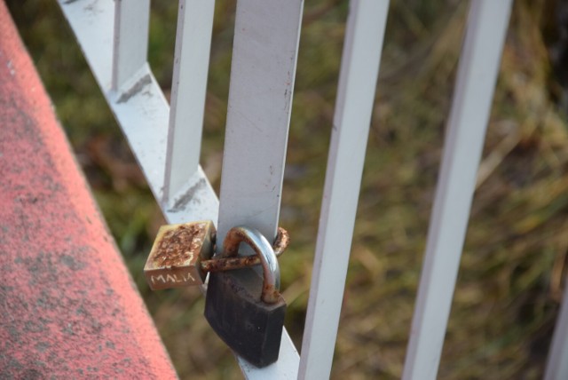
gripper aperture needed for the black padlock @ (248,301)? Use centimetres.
about 3.4 centimetres
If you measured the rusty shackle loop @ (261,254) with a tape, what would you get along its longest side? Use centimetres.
about 3.5 centimetres
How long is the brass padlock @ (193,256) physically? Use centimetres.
about 6.5 centimetres
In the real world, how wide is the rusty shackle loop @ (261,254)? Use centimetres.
about 2.2 centimetres
